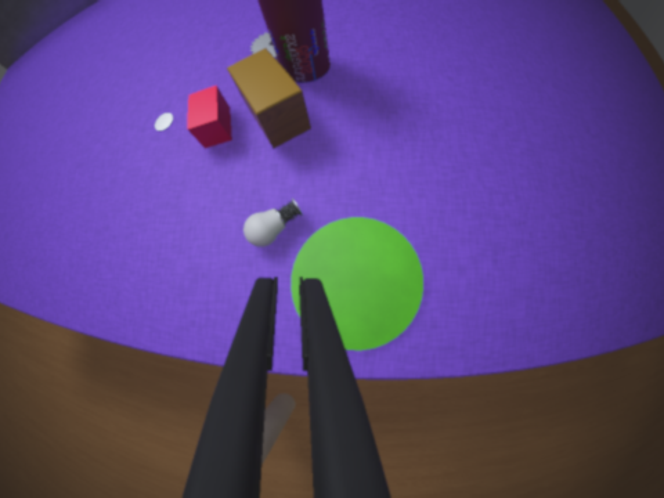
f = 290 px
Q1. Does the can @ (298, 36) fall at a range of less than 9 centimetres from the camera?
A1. no

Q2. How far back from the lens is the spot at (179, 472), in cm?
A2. 99.0 centimetres

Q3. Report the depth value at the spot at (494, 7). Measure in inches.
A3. 11.3 inches

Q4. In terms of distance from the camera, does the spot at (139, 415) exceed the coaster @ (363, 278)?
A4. yes

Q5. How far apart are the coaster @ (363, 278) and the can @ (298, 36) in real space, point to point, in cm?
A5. 20.9 centimetres

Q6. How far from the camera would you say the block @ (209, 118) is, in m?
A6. 0.221 metres

